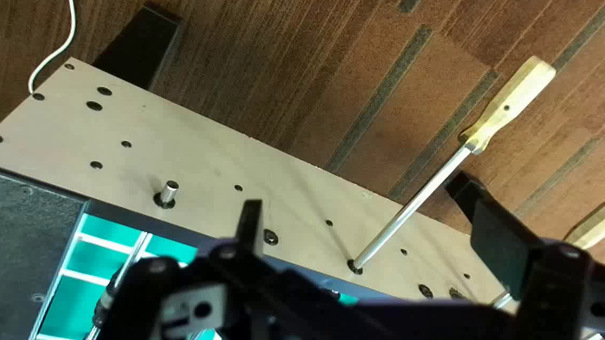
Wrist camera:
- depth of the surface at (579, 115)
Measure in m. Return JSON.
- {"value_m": 1.52}
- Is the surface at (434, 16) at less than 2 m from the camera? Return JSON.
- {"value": true}
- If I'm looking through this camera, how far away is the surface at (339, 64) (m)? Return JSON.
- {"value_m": 1.26}
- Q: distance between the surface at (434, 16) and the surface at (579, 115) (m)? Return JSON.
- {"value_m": 0.77}
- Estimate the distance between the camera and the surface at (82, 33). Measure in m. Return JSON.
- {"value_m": 1.11}
